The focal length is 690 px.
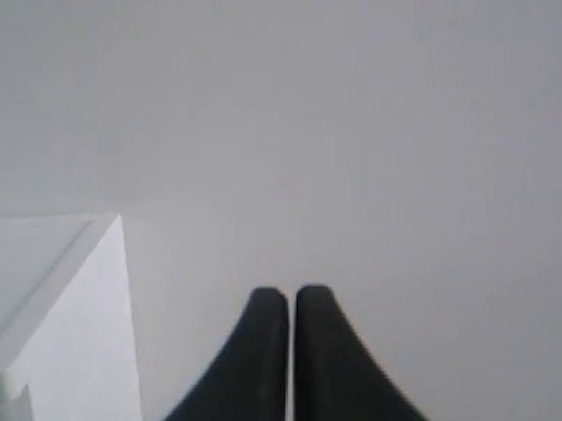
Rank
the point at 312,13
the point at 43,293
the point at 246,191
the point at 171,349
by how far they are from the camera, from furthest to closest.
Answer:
the point at 171,349 > the point at 246,191 > the point at 312,13 > the point at 43,293

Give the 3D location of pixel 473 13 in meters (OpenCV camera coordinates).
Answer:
(0.151, -0.154, 0.532)

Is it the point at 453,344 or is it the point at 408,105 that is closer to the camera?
the point at 408,105

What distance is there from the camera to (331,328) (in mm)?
102

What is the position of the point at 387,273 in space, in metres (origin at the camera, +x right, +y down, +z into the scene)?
(0.092, 0.054, 0.608)

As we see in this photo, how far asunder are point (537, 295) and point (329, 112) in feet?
0.800

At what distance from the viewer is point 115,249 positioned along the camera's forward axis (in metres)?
0.576

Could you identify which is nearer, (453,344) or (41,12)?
(41,12)

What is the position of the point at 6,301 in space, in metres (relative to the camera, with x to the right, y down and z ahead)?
(-0.171, 0.056, 0.448)

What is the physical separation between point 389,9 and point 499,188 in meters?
0.176

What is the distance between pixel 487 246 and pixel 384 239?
0.088 m

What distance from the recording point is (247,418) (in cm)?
7.9

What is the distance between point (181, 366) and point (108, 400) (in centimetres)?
10.9

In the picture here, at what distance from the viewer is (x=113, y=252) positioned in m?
0.571

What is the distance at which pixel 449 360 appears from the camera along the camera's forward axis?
635 mm

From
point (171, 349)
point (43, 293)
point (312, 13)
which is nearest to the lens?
point (43, 293)

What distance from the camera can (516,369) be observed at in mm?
636

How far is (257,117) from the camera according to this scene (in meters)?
0.566

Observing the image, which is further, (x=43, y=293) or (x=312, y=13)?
(x=312, y=13)

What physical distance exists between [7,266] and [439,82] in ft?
1.158

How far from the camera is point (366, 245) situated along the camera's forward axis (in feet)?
1.969

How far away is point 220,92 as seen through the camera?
0.559 meters

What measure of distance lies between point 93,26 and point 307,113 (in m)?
0.182
